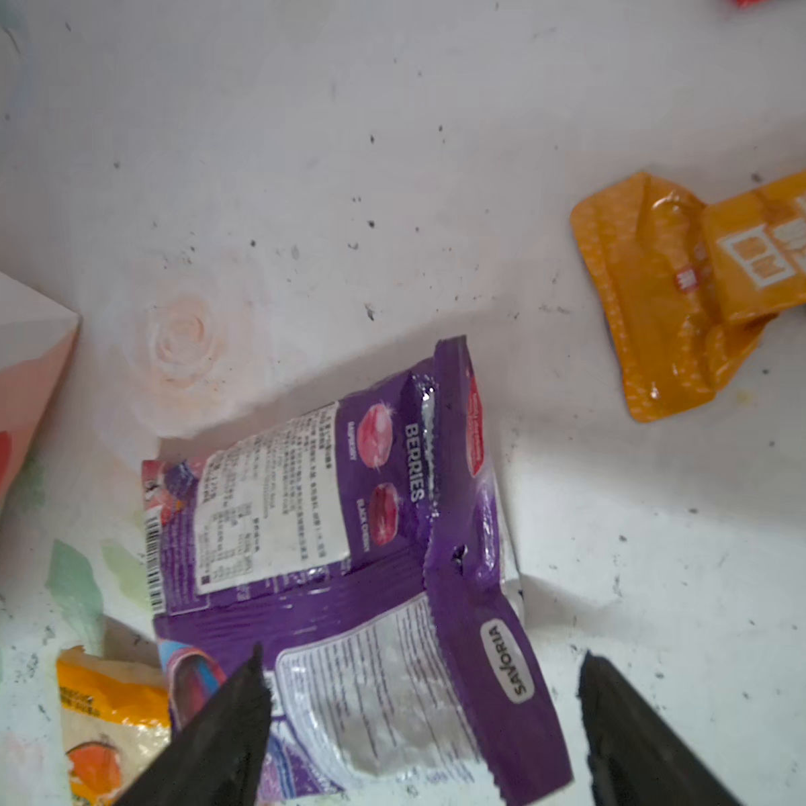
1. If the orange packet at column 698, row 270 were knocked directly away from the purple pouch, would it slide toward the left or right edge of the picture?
right
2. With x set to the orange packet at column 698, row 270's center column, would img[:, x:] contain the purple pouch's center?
no
